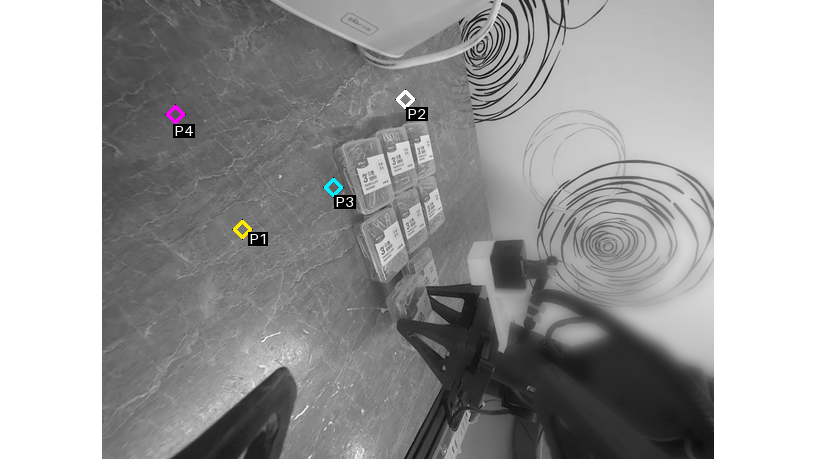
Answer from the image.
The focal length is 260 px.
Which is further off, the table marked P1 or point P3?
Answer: point P3
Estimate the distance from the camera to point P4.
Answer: 0.17 m
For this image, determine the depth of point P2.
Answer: 0.37 m
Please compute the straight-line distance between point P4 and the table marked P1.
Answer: 0.08 m
